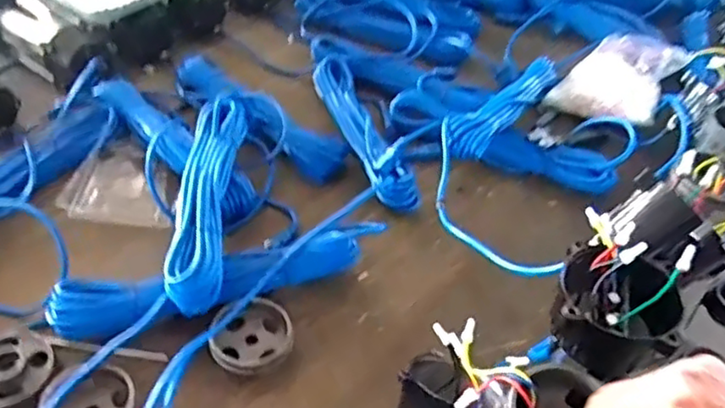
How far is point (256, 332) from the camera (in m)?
0.721
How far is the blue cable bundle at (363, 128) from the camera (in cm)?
100.1
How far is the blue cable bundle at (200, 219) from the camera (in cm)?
82.2
